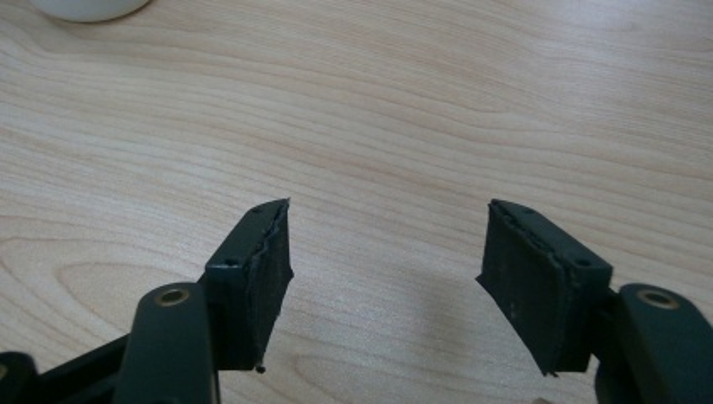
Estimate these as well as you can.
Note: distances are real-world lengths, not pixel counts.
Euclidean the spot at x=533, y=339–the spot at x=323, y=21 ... 18.4 cm
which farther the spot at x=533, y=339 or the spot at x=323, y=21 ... the spot at x=323, y=21
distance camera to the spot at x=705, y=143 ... 16.2 cm
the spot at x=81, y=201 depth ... 13.9 cm
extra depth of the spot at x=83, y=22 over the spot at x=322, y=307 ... 7.0 cm
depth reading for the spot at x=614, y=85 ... 17.9 cm
